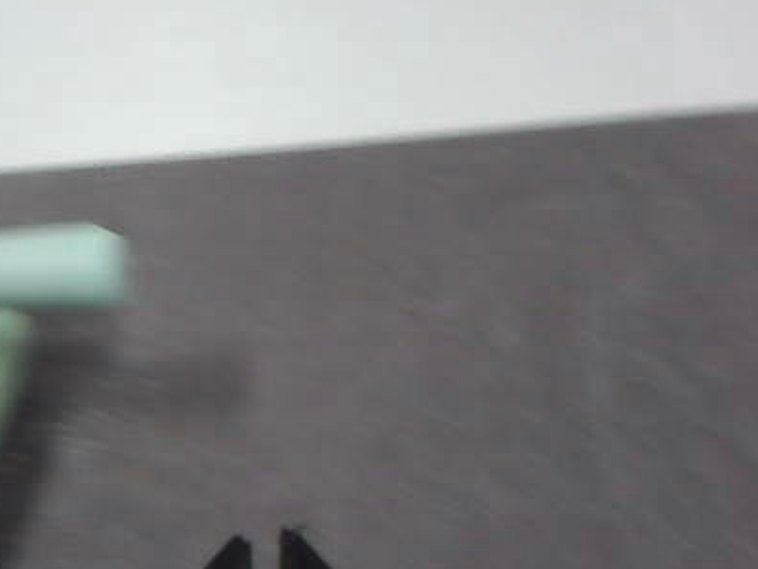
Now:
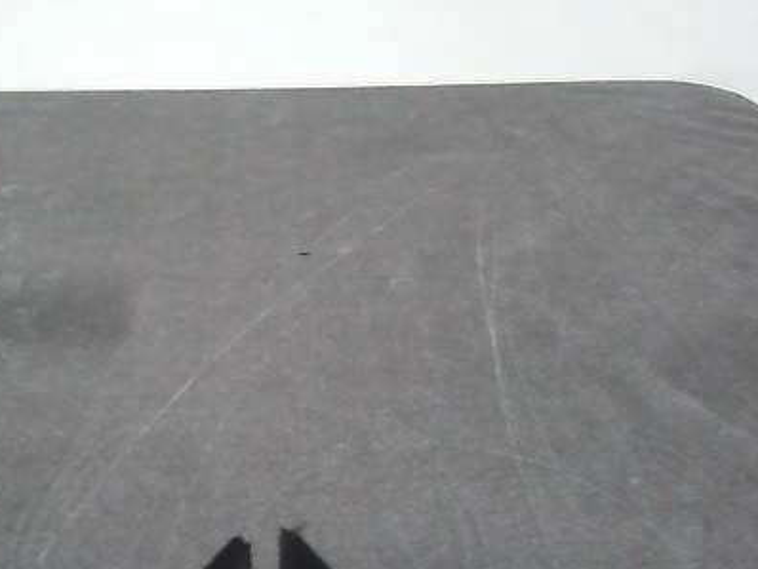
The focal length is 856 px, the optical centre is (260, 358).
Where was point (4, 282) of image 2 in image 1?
[139, 355]
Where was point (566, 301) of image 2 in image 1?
[673, 353]
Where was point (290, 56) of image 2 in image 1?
[394, 110]
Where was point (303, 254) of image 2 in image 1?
[411, 314]
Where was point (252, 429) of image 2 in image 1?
[362, 494]
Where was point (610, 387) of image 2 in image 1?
[716, 443]
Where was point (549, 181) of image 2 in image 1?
[658, 223]
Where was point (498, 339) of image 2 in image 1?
[601, 396]
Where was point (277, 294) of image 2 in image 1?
[384, 357]
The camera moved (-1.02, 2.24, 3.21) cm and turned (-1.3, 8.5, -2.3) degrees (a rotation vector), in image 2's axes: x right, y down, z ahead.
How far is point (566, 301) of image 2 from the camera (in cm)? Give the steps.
Same point in image 1: (673, 353)
Lens distortion: small
Corrected for the turn = (673, 353) rotated by (1.3, -8.5, 2.3) degrees = (526, 348)
Shift in y = 348 − 301 = 47 px
Pixels from centre = 348 − 358 = -10 px
Depth = (focal length × move down − pixels from centre × move ahead) ÷ shift = (856 × 2.24 − (-10) × 3.21) ÷ 47 = (1917.44 − (-32.1)) ÷ 47 = 1949.54 ÷ 47 = 41.5 cm
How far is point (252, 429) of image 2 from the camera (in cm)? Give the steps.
Same point in image 1: (362, 494)
Lens distortion: small
Corrected for the turn = (362, 494) rotated by (1.3, -8.5, 2.3) degrees = (229, 475)
Shift in y = 475 − 429 = 46 px
Pixels from centre = 475 − 358 = 117 px
Depth = (focal length × move down − pixels from centre × move ahead) ÷ shift = (856 × 2.24 − 117 × 3.21) ÷ 46 = (1917.44 − 375.57) ÷ 46 = 1541.87 ÷ 46 = 33.5 cm
